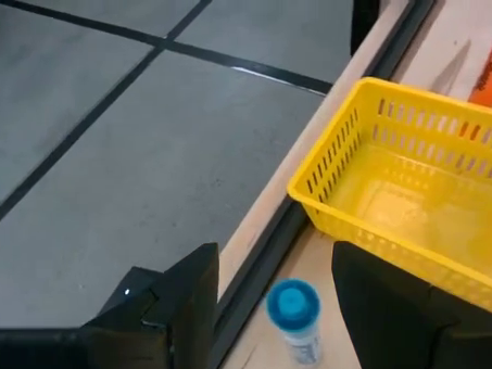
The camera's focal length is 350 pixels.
To bring the camera into contact with one of the dark rail at (266,261) or the blue-capped marker at (293,321), which needs more travel?
=> The dark rail.
If the arm drove the camera straight at either of the dark rail at (266,261) or the blue-capped marker at (293,321) at the same speed, which would leave less time to stop before impact?
=> The blue-capped marker.
Stitching this image onto the right end of a panorama, would the yellow bin at (441,221) sit nearer the stitch line than the far edge?
=> No.
